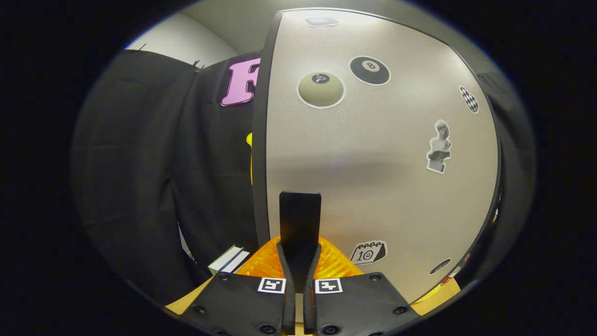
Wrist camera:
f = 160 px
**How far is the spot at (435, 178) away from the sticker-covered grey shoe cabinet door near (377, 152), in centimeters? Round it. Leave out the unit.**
8

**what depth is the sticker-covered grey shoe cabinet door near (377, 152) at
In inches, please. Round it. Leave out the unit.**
5

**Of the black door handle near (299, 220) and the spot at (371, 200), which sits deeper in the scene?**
spot at (371, 200)

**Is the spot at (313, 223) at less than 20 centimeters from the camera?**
Yep.

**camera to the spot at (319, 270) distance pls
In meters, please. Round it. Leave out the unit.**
0.08

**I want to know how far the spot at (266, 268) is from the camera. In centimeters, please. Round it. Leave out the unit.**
8

